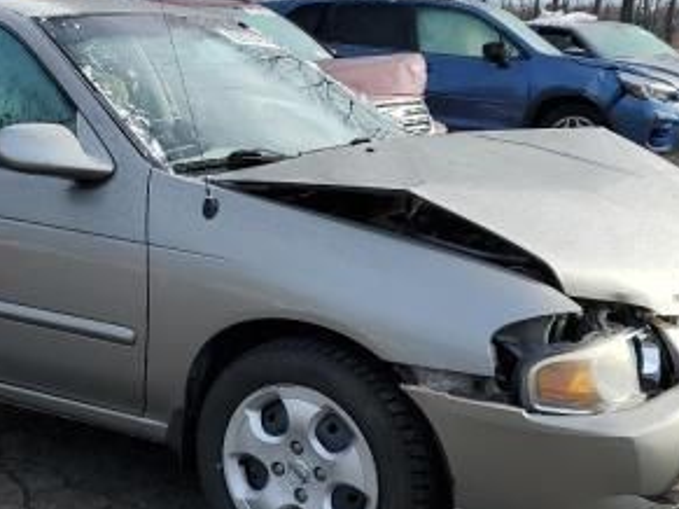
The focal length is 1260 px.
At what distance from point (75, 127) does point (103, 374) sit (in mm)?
751

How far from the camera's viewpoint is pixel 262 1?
13.7m

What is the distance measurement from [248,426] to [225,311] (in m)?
0.32

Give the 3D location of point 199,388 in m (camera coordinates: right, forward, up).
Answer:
(-0.40, 3.58, -0.39)

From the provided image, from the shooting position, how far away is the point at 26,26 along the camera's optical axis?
3.97 m

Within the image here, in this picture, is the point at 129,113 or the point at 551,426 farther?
the point at 129,113

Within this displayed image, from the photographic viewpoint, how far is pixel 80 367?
3.74 m

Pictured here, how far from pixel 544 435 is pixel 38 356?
1609mm

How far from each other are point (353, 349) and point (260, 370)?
270mm

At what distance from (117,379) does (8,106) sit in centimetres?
96

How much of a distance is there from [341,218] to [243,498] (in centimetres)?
83

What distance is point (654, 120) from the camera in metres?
12.6

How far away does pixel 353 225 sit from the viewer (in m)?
3.37

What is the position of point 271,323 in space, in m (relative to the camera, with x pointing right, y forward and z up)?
(-0.19, 3.43, -0.19)

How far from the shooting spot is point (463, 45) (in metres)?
12.8

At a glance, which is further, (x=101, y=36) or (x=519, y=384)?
(x=101, y=36)

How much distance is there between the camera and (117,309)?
3.62 metres

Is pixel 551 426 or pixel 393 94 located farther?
pixel 393 94

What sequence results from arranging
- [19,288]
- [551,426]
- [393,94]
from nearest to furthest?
[551,426]
[19,288]
[393,94]

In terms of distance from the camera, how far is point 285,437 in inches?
134

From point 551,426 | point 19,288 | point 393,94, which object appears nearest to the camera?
point 551,426

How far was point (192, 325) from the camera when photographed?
350 cm

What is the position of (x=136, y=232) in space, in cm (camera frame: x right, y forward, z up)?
(-58, 357, 6)
